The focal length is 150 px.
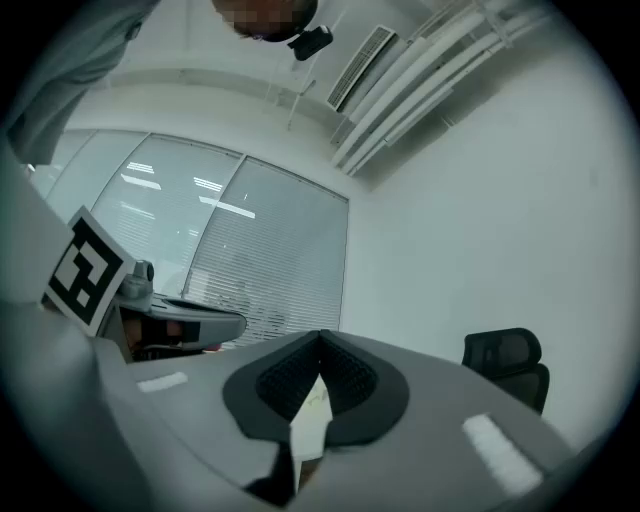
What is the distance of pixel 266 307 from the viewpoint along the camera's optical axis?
3.075 feet

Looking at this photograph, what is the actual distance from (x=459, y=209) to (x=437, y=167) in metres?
0.473

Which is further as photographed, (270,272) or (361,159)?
(361,159)

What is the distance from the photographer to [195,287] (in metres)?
0.755

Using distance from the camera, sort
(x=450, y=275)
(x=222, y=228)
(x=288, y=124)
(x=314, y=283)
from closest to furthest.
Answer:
(x=450, y=275)
(x=222, y=228)
(x=314, y=283)
(x=288, y=124)

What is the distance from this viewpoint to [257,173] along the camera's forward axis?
1.158 metres

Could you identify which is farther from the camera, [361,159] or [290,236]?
[361,159]

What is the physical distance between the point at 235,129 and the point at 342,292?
6.495 feet

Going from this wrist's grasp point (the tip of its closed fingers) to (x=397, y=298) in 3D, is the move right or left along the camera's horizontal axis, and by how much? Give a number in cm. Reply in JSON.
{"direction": "right", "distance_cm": 58.6}

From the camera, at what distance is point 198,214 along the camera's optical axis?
0.862 meters

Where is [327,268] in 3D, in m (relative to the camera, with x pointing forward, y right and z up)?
(1.242, 0.051, -0.114)

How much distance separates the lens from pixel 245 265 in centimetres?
94.6

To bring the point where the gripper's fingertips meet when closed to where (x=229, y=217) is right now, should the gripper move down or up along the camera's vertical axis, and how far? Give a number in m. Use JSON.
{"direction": "up", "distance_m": 0.320}

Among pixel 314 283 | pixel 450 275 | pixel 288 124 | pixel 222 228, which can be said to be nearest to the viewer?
pixel 450 275

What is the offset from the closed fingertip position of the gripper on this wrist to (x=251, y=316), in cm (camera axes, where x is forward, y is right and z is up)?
(77.1, -44.0, -34.3)

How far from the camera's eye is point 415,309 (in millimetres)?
903

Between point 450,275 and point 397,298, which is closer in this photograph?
point 450,275

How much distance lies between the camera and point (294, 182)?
131.7cm

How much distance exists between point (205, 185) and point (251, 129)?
3.026 ft

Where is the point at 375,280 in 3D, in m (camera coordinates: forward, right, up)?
(1.310, 0.490, -0.233)

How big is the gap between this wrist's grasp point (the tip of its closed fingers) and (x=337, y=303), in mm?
1153

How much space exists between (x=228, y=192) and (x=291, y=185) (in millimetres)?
549

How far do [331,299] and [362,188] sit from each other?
4.567 ft

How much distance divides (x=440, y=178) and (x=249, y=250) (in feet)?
5.071

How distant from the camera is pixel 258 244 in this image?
102.3 centimetres

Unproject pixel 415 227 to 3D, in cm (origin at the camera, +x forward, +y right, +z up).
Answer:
(107.5, 74.7, 21.7)

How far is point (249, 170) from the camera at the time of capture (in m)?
1.131
